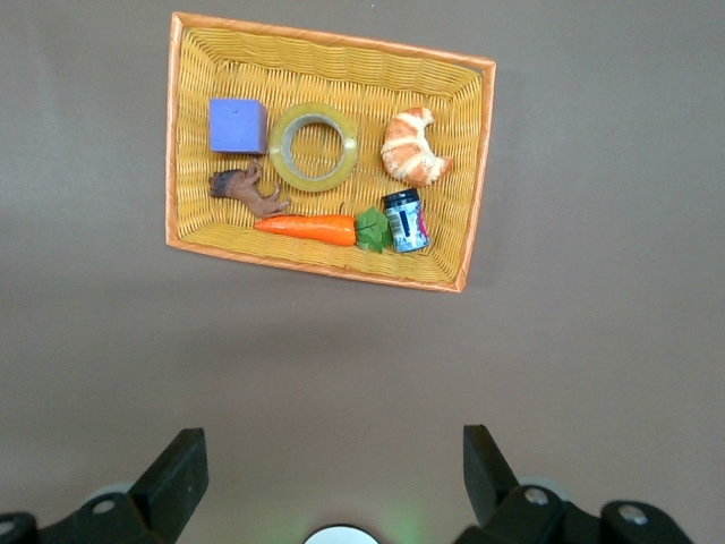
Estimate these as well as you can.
- If the end effector travels 20 centimetres straight along where it's pointed, does it stop short of the carrot at column 333, row 229?
a) Yes
b) No
- a
- How far do the fingertips need to slide left or right to match up with the carrot at column 333, row 229?
a) left 2.7 centimetres
b) right 2.7 centimetres
- a
- What up/down adjustment of the end effector, in its own frame, centers it on the carrot at column 333, row 229?
a) up 6.9 centimetres
b) down 6.9 centimetres
- a
